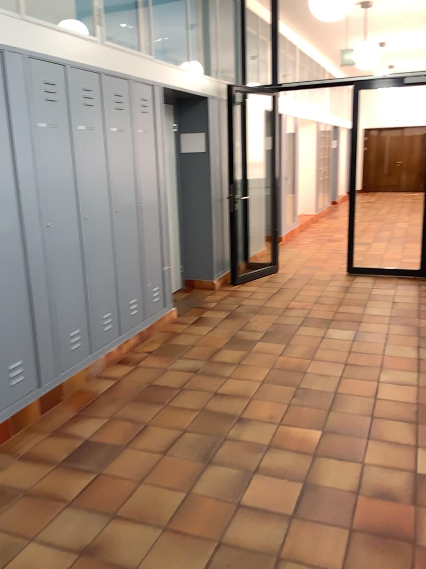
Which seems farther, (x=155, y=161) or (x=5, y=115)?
(x=155, y=161)

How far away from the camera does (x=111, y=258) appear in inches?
160

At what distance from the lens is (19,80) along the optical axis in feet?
9.79

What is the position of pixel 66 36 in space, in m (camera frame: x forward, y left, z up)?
(3.34, 0.95, 1.61)

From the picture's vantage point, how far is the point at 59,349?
3.52m

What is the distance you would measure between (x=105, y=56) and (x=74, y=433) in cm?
264

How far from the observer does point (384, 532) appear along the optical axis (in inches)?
88.7

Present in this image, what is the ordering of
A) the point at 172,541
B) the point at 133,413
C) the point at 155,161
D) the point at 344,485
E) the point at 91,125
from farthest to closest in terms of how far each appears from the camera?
1. the point at 155,161
2. the point at 91,125
3. the point at 133,413
4. the point at 344,485
5. the point at 172,541

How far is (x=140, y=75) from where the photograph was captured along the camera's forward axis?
427 cm

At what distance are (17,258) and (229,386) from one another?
164cm

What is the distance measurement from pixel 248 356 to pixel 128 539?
2.10 metres

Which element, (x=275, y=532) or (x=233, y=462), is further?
(x=233, y=462)

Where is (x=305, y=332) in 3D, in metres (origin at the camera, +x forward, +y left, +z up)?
(4.70, -0.82, -0.42)

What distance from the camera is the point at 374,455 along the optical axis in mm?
2820

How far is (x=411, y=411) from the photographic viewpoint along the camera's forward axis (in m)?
3.28

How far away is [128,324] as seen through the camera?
14.4 ft

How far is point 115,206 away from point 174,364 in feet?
4.30

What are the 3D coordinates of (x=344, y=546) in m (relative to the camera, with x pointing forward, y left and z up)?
(2.17, -0.53, -1.06)

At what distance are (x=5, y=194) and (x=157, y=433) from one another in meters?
1.62

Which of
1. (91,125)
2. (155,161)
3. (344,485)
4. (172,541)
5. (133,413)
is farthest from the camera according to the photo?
(155,161)

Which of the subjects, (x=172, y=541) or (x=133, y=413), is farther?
(x=133, y=413)

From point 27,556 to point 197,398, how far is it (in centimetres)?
152

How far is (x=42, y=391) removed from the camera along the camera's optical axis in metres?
3.38
